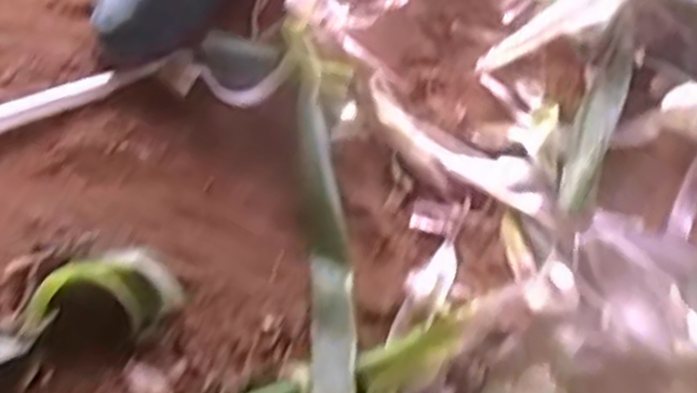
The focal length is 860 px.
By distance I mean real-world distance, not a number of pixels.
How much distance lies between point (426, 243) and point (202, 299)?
0.187 metres

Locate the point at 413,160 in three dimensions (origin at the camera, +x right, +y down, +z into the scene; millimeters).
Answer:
(55, -31, 731)

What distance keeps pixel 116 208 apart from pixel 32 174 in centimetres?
8.5

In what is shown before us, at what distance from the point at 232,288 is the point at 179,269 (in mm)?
47

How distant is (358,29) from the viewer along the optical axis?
771 millimetres

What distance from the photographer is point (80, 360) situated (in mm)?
668

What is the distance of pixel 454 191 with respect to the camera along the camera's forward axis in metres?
0.717

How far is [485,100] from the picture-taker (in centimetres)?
74.9

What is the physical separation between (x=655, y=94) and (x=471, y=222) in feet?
0.666

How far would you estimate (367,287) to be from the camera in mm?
680

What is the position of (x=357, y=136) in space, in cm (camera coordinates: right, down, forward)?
(0.8, -5.2, 74.5)

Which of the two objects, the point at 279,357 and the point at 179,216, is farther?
the point at 179,216

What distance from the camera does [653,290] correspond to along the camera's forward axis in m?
0.669

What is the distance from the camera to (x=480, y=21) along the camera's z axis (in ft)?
2.563

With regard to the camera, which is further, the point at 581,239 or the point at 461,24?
the point at 461,24

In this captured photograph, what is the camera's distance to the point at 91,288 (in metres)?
0.687

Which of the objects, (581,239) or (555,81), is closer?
(581,239)

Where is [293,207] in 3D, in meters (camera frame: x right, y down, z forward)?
(-0.047, 0.010, 0.725)

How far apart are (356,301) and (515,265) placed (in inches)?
5.17

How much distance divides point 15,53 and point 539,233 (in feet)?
1.645

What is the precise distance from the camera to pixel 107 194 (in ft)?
2.397
